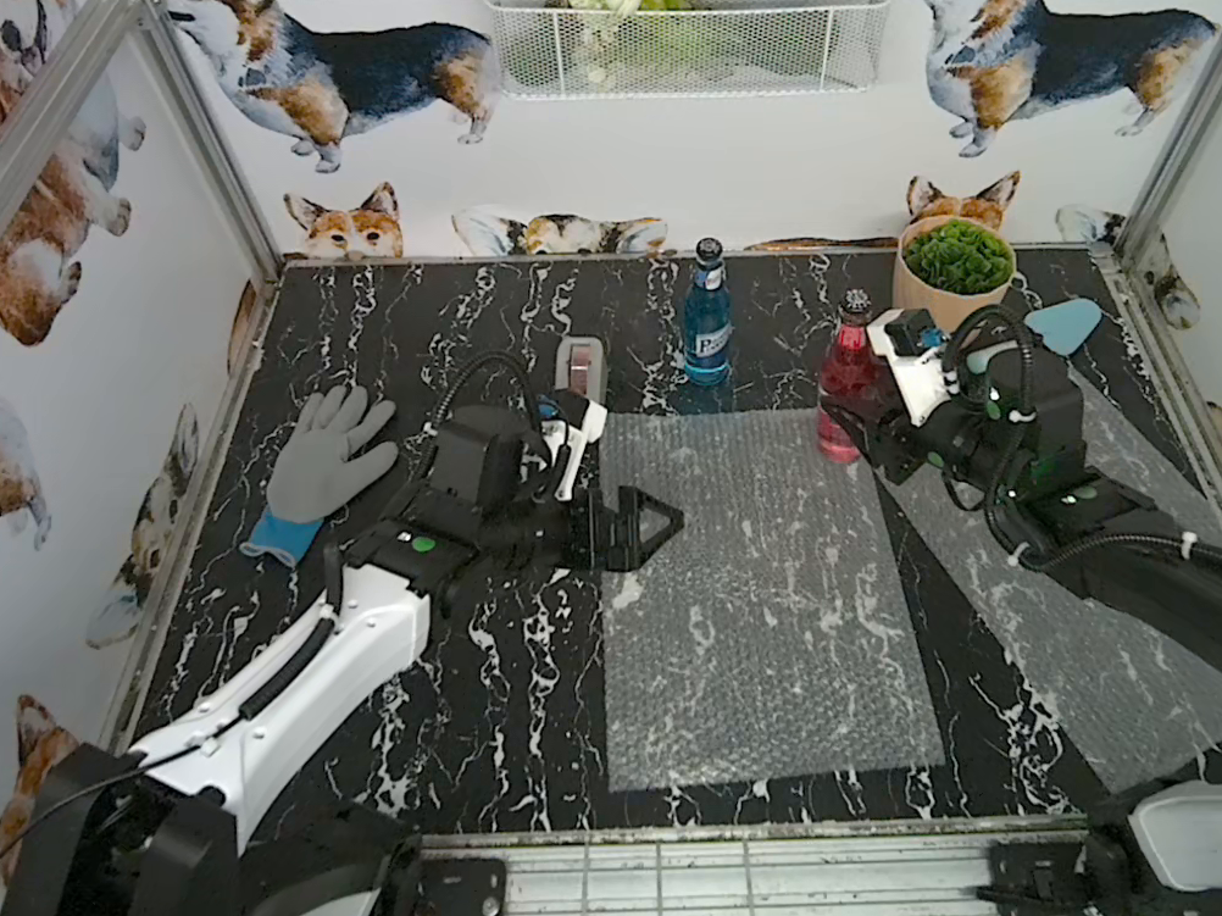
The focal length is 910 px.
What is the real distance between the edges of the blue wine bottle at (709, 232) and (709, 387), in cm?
21.2
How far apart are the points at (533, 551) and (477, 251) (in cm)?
65.4
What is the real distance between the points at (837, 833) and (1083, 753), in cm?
23.7
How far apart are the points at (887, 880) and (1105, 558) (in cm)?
37.1
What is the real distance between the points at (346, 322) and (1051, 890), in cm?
97.2
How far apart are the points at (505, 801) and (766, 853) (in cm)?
23.3
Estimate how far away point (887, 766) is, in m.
0.824
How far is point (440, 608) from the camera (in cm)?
60.1
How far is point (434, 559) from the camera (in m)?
0.609
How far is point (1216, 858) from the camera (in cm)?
58.4
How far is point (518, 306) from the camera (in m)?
1.184
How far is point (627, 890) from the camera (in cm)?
76.5
